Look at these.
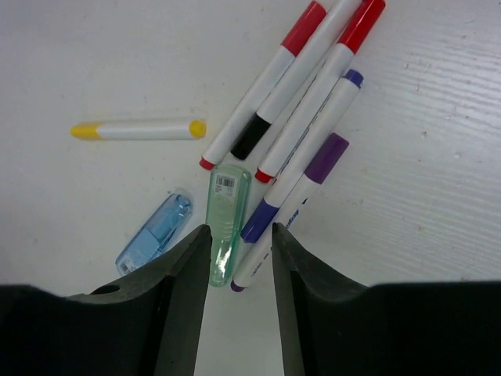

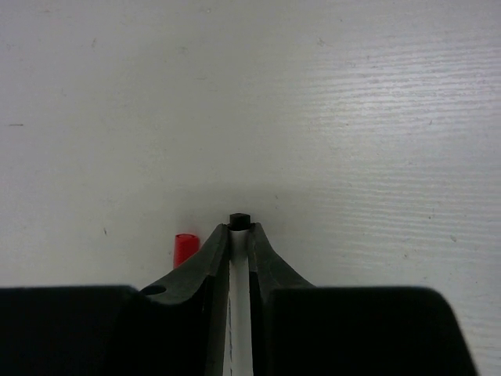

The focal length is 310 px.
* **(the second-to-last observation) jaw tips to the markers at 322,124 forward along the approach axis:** 6.5 centimeters
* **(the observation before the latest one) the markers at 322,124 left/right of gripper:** Right
